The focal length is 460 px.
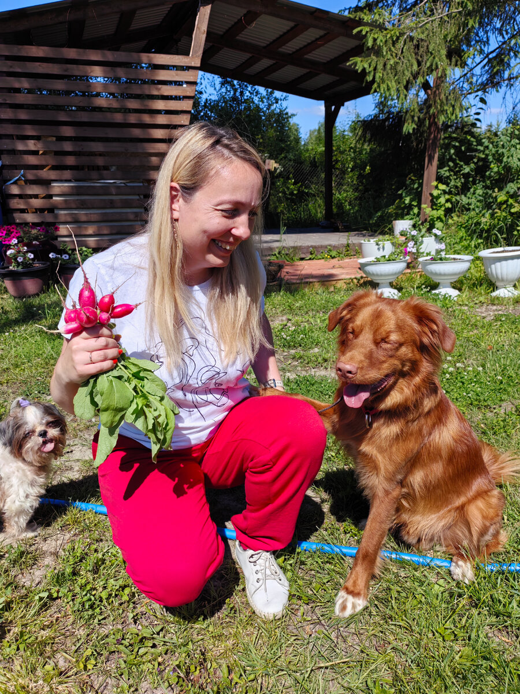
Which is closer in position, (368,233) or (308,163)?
(368,233)

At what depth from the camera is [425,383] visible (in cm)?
217

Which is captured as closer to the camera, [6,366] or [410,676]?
[410,676]

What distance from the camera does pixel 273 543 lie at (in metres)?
2.13

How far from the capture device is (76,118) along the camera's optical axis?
7301 mm

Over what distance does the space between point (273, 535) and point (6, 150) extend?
7.58 m

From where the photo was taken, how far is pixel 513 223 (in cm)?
818

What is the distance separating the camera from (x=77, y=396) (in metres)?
1.68

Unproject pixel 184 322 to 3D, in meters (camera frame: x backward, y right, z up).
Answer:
(-2.11, -0.35, 0.11)

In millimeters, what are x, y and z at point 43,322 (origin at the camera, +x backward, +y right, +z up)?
(-5562, -2615, 289)

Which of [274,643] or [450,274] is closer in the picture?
[274,643]

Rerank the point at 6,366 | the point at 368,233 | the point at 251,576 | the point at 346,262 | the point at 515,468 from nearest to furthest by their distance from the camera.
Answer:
the point at 251,576 → the point at 515,468 → the point at 6,366 → the point at 346,262 → the point at 368,233

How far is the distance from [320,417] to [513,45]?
8.83 m

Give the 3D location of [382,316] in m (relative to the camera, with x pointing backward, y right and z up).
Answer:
(-2.20, 0.58, 0.15)

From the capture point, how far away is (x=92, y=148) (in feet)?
24.7

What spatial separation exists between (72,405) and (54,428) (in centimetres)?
71

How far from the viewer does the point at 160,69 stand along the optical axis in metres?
7.55

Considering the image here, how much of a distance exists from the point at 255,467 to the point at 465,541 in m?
1.11

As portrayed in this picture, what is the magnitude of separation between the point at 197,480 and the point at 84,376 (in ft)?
2.48

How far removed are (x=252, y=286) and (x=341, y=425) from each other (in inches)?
33.0

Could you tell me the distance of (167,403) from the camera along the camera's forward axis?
5.77 ft

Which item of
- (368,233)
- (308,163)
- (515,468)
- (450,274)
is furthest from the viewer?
(308,163)

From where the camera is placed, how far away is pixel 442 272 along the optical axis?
262 inches
